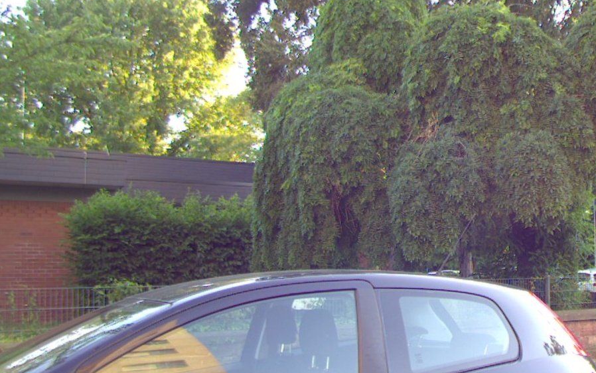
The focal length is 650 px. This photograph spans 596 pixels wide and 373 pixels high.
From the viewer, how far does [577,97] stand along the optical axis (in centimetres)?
917

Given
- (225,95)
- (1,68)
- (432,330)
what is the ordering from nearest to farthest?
(432,330), (1,68), (225,95)

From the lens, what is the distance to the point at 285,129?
1062 centimetres

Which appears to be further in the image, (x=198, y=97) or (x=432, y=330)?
(x=198, y=97)

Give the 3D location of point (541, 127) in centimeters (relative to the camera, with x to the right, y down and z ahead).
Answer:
(341, -82, 886)

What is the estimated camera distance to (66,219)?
14.5 m

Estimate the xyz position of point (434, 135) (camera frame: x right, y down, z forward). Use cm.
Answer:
(200, -73, 951)

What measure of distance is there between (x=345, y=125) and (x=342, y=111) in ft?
0.72

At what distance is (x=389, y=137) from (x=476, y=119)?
56.2 inches

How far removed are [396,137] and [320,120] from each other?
124 cm

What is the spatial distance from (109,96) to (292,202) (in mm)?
40881

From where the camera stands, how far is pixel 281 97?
1142cm

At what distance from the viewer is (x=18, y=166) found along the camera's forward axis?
51.6ft

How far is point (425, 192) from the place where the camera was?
29.8ft

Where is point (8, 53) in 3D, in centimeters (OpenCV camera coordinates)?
(-380, -168, 984)

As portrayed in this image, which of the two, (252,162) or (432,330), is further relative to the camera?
(252,162)

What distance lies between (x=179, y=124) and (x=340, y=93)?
4780cm

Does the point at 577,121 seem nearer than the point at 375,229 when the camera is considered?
Yes

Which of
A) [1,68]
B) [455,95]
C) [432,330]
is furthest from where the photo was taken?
[1,68]

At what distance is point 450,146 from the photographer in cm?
925

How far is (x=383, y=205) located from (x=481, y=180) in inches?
63.5

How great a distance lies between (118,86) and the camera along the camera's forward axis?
5215cm

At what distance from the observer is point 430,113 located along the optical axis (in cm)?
983
